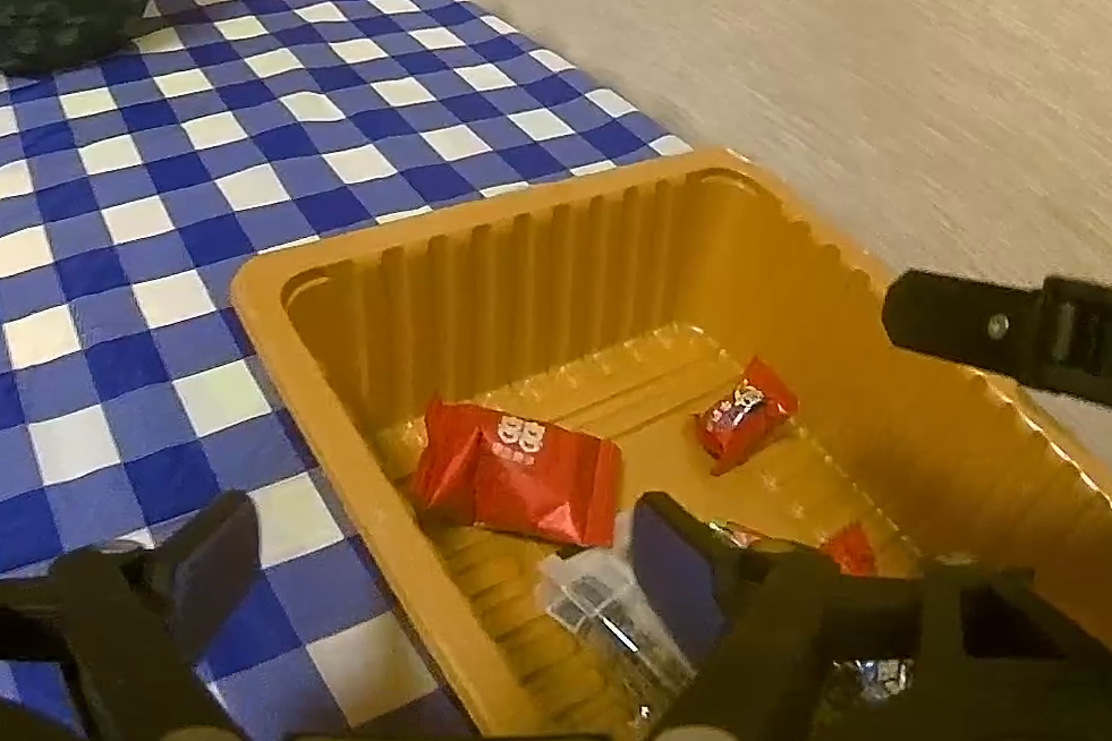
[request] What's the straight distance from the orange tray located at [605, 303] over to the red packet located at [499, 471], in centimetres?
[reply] 9.5 cm
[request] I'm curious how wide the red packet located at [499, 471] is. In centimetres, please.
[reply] 3.4 cm
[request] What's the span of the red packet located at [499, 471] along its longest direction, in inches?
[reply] 2.4 in
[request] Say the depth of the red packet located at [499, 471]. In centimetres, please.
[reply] 24.4 cm
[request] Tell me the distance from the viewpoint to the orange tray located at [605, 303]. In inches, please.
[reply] 12.3 in
